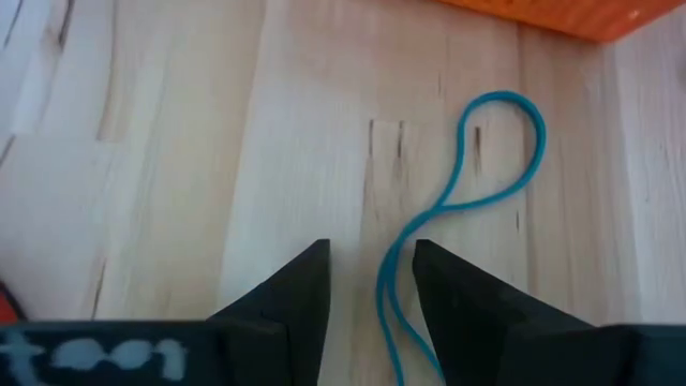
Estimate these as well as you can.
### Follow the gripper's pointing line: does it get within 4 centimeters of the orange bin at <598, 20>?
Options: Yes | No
No

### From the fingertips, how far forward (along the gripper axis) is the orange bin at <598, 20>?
0.023 meters

